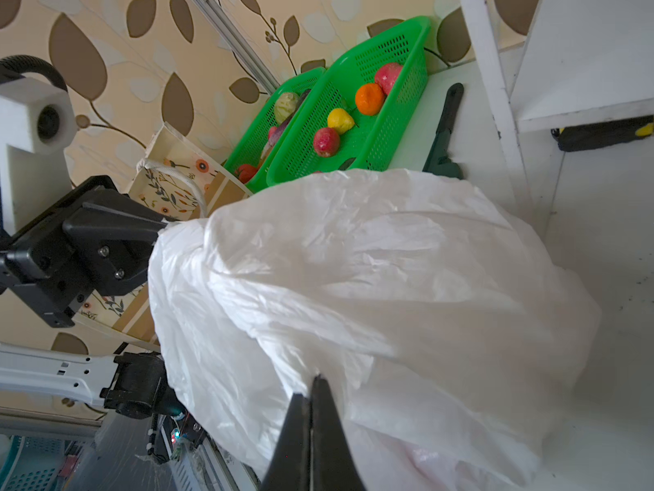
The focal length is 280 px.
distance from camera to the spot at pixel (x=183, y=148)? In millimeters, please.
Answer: 516 mm
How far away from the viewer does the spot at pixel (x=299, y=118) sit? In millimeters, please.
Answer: 619 mm
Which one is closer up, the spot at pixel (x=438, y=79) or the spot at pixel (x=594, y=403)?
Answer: the spot at pixel (x=594, y=403)
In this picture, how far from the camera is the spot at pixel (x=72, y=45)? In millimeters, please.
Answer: 553 mm
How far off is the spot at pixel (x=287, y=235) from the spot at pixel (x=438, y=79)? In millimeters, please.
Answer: 559 mm
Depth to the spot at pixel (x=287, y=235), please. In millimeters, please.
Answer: 133 mm
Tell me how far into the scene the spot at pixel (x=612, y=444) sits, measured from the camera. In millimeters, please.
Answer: 217 mm
